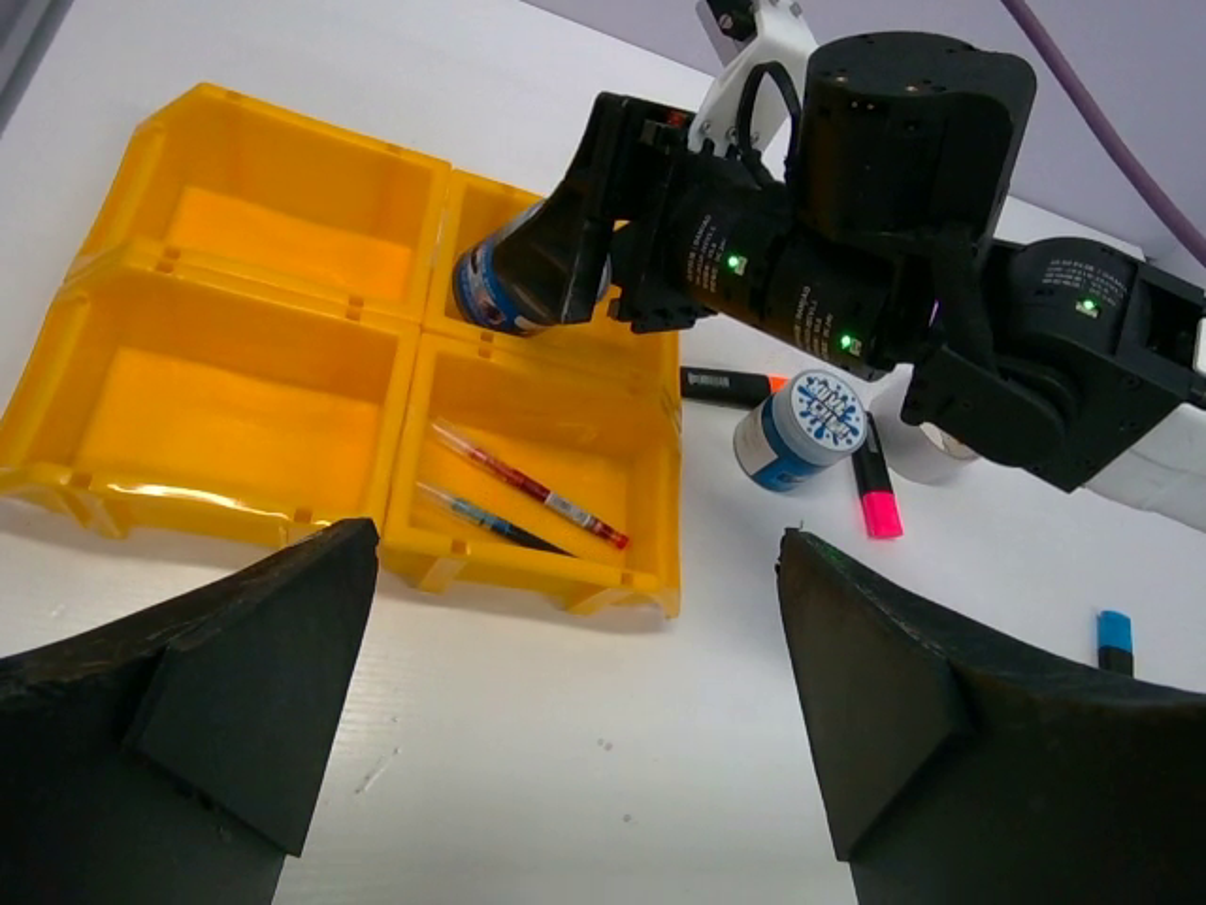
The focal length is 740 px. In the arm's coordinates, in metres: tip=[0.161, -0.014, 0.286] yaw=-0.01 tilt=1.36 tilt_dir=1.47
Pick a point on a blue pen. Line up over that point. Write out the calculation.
Blue pen: pixel (455, 504)
Going straight down, the gripper lands at: (381, 713)
Offset right in the picture ≈ 0.026 m
Offset up in the picture ≈ 0.119 m
Picture right, in the arm's axes = (cos(yaw), sin(yaw)) = (cos(-0.01), sin(-0.01)) = (1.000, -0.010)
Picture up, in the arm's axes = (-sin(yaw), cos(yaw)) = (0.010, 1.000)
Move = offset right * picture right + offset up * picture up = 0.026 * (1.000, -0.010) + 0.119 * (0.010, 1.000) = (0.027, 0.119) m
Goal = tip + move = (0.161, -0.014) + (0.027, 0.119) = (0.188, 0.105) m
Length of the move = sqrt(0.027^2 + 0.119^2) = 0.122 m
Lined up to begin with (within 0.02 m)? 0.122 >= 0.02, so no
